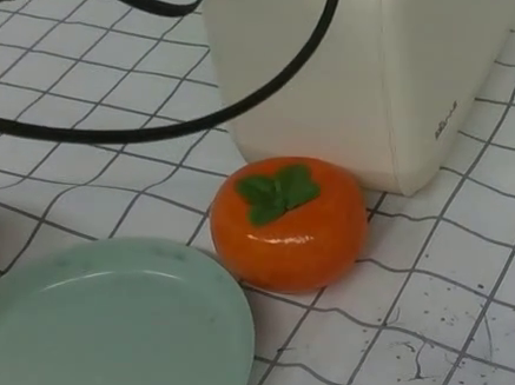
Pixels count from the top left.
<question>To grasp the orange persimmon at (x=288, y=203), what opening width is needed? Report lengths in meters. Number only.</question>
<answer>0.086</answer>
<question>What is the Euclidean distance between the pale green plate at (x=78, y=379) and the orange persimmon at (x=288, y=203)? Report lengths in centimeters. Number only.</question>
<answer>14.6</answer>
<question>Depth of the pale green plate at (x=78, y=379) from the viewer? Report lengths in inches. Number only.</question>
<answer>22.6</answer>
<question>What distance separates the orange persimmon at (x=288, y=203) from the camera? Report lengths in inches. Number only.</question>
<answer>22.8</answer>
